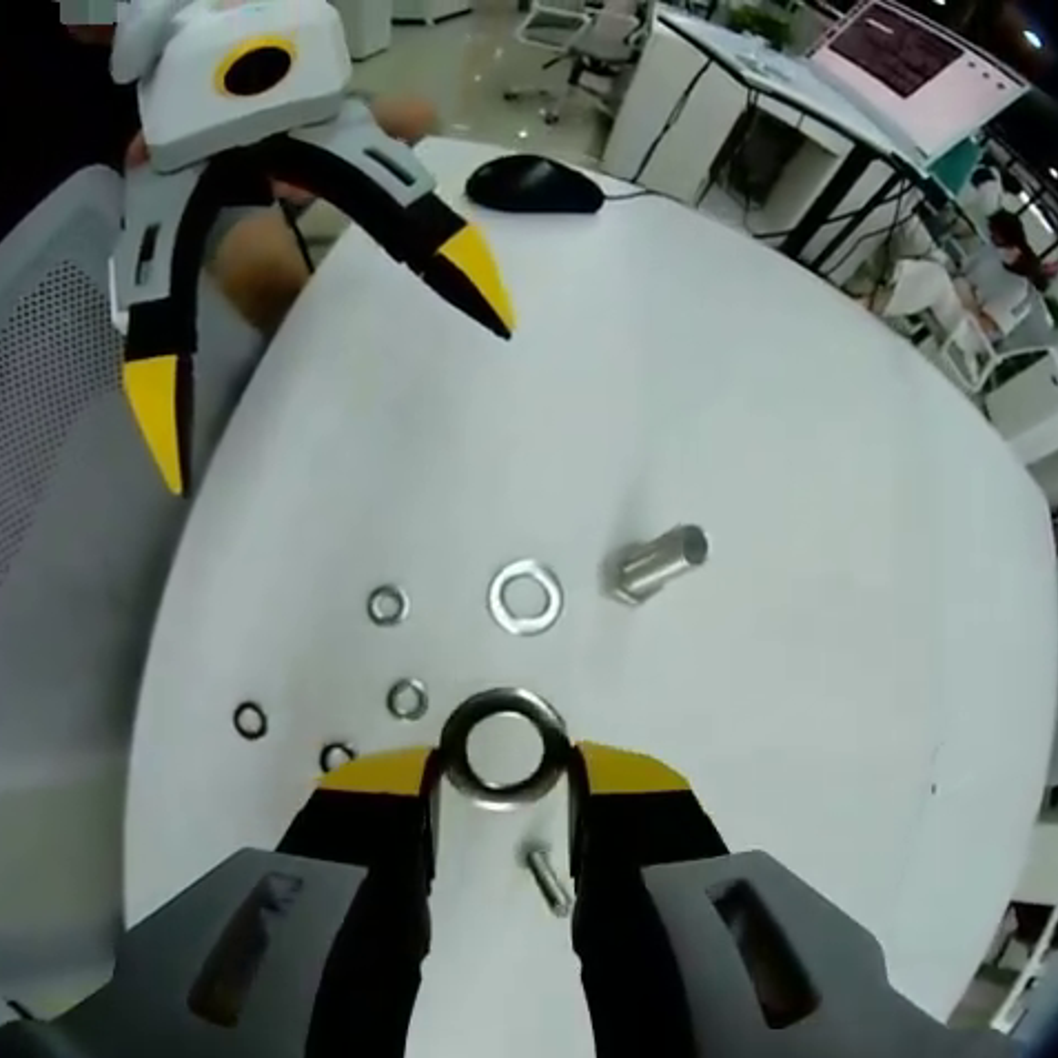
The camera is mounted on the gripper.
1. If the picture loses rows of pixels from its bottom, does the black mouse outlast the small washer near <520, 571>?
yes
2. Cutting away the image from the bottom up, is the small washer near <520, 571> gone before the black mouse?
yes
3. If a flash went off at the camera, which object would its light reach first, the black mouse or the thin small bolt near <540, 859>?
the thin small bolt
